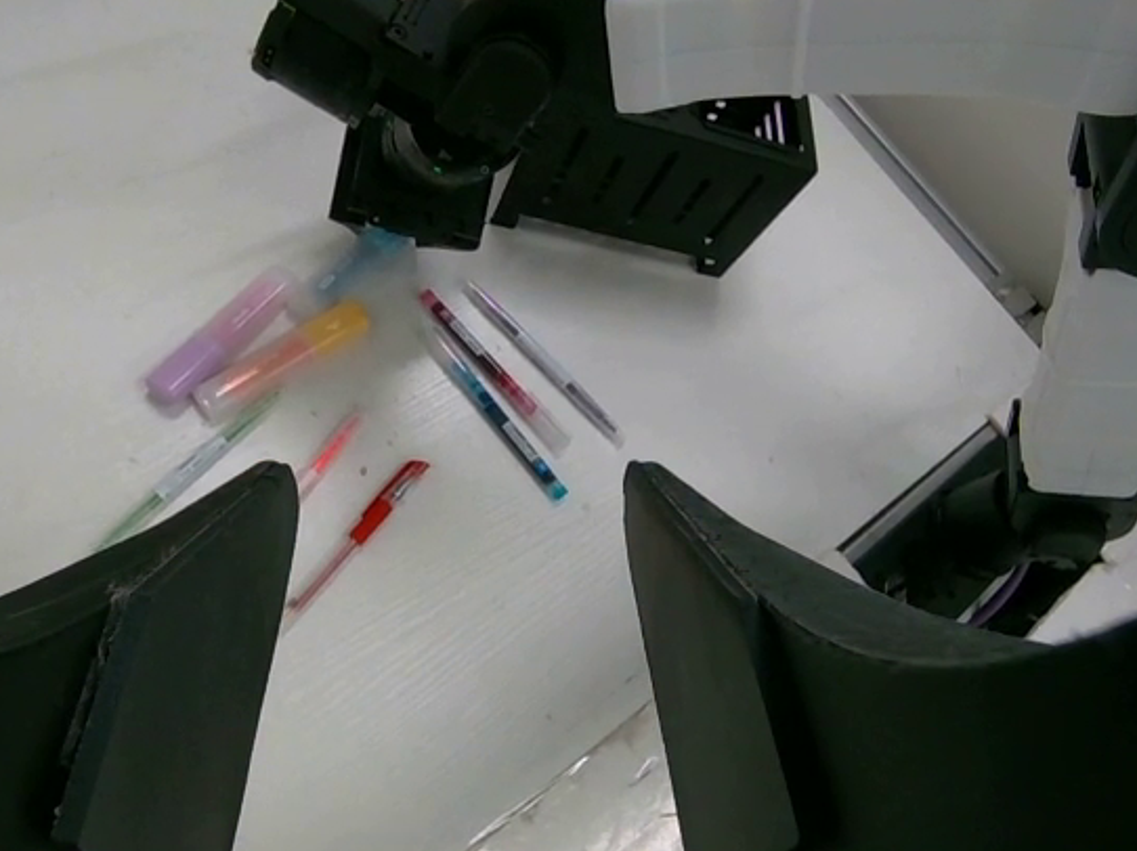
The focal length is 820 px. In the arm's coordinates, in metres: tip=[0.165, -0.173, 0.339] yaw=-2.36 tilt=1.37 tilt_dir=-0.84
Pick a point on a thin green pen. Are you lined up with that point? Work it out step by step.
Thin green pen: pixel (202, 460)
Spot straight below the gripper: (326, 693)
Error right in the picture ≈ -0.082 m
Error up in the picture ≈ 0.125 m
Picture right, in the arm's axes = (cos(yaw), sin(yaw)) = (cos(-2.36), sin(-2.36)) = (-0.710, -0.704)
Picture up, in the arm's axes = (-sin(yaw), cos(yaw)) = (0.704, -0.710)
Move = error right × picture right + error up × picture up = -0.082 × (-0.710, -0.704) + 0.125 × (0.704, -0.710) = (0.146, -0.031) m
Target = tip + move = (0.165, -0.173) + (0.146, -0.031) = (0.311, -0.204) m
Length of the move = √(0.146² + (-0.031)²) = 0.149 m
Lined up (within 0.02 m)? 0.149 ≥ 0.02, so no
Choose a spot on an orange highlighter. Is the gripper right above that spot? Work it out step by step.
Orange highlighter: pixel (259, 374)
Spot straight below the gripper: (326, 693)
Error right in the picture ≈ -0.057 m
Error up in the picture ≈ 0.180 m
Picture right, in the arm's axes = (cos(yaw), sin(yaw)) = (cos(-2.36), sin(-2.36)) = (-0.710, -0.704)
Picture up, in the arm's axes = (-sin(yaw), cos(yaw)) = (0.704, -0.710)
Move = error right × picture right + error up × picture up = -0.057 × (-0.710, -0.704) + 0.180 × (0.704, -0.710) = (0.167, -0.088) m
Target = tip + move = (0.165, -0.173) + (0.167, -0.088) = (0.332, -0.261) m
Length of the move = √(0.167² + (-0.088)²) = 0.189 m
Lined up (within 0.02 m)? 0.189 ≥ 0.02, so no
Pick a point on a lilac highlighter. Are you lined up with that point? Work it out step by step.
Lilac highlighter: pixel (229, 332)
Spot straight below the gripper: (326, 693)
Error right in the picture ≈ -0.076 m
Error up in the picture ≈ 0.205 m
Picture right, in the arm's axes = (cos(yaw), sin(yaw)) = (cos(-2.36), sin(-2.36)) = (-0.710, -0.704)
Picture up, in the arm's axes = (-sin(yaw), cos(yaw)) = (0.704, -0.710)
Move = error right × picture right + error up × picture up = -0.076 × (-0.710, -0.704) + 0.205 × (0.704, -0.710) = (0.198, -0.092) m
Target = tip + move = (0.165, -0.173) + (0.198, -0.092) = (0.363, -0.265) m
Length of the move = √(0.198² + (-0.092)²) = 0.218 m
Lined up (within 0.02 m)? 0.218 ≥ 0.02, so no
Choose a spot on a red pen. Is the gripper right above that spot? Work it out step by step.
Red pen: pixel (416, 468)
Spot straight below the gripper: (326, 693)
Error right in the picture ≈ 0.043 m
Error up in the picture ≈ 0.130 m
Picture right, in the arm's axes = (cos(yaw), sin(yaw)) = (cos(-2.36), sin(-2.36)) = (-0.710, -0.704)
Picture up, in the arm's axes = (-sin(yaw), cos(yaw)) = (0.704, -0.710)
Move = error right × picture right + error up × picture up = 0.043 × (-0.710, -0.704) + 0.130 × (0.704, -0.710) = (0.061, -0.123) m
Target = tip + move = (0.165, -0.173) + (0.061, -0.123) = (0.226, -0.296) m
Length of the move = √(0.061² + (-0.123)²) = 0.137 m
Lined up (within 0.02 m)? 0.137 ≥ 0.02, so no
